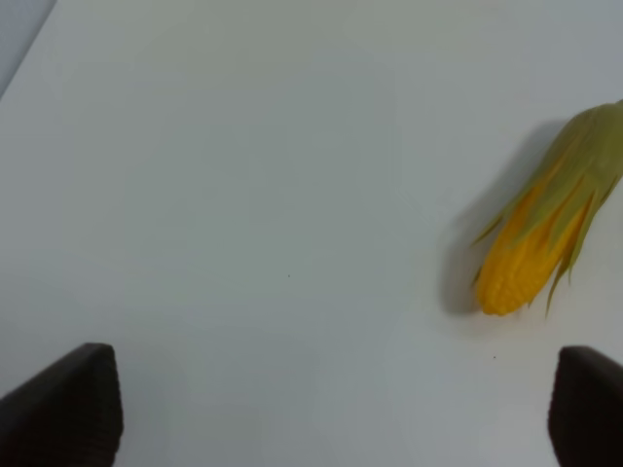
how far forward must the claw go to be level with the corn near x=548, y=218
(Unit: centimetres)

23.0

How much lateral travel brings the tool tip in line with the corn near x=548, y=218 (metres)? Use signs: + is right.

0.137

